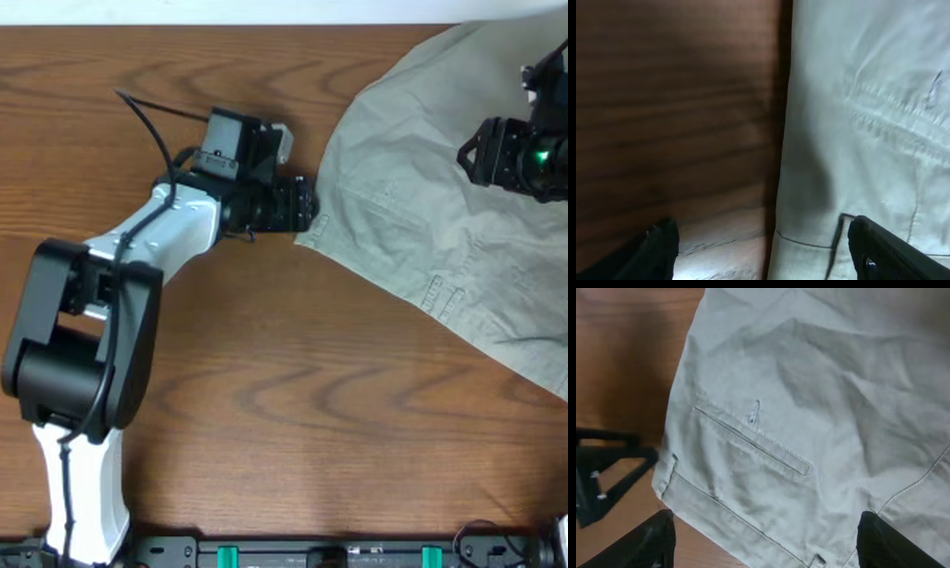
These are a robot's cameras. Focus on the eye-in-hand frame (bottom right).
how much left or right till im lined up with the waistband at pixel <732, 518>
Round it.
Left 4 cm
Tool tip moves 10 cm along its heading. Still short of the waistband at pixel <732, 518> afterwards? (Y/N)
Y
